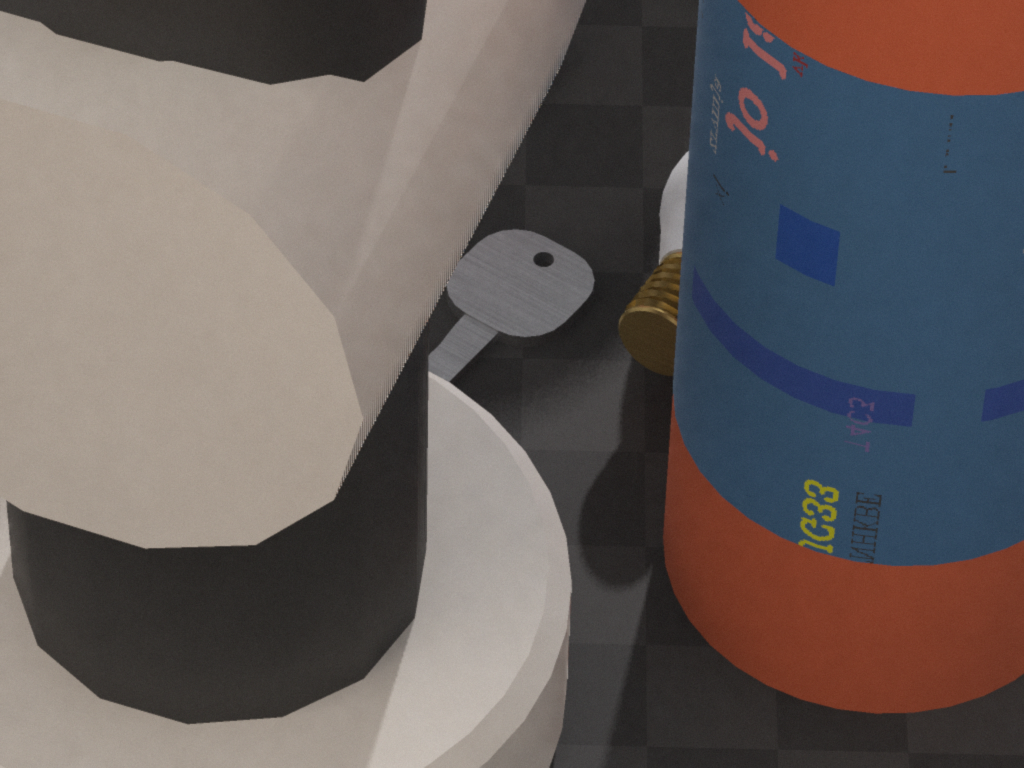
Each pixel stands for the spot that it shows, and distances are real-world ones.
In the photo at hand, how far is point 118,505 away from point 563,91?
236 mm

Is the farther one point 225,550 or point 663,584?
point 663,584

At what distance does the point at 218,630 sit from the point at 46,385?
74mm

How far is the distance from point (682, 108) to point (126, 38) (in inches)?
10.87

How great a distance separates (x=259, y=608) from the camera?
29.40 inches

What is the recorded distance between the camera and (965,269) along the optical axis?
0.733 m

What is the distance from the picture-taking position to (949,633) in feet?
2.629

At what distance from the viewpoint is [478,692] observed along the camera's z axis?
2.534 feet

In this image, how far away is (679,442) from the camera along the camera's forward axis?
0.808 metres

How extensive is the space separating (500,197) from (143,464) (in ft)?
0.703

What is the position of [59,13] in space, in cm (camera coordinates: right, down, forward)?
(-6.3, -5.2, 65.5)

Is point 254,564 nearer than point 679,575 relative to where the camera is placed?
Yes

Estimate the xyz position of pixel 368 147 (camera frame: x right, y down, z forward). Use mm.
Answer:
(-21, -34, 670)

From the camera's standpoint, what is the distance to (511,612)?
2.572ft

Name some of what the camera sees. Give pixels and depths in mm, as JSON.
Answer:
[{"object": "key", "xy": [510, 298], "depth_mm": 877}]

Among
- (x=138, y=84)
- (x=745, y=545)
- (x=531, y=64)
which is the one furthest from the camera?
(x=745, y=545)

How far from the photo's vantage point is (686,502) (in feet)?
2.662

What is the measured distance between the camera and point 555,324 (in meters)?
0.873
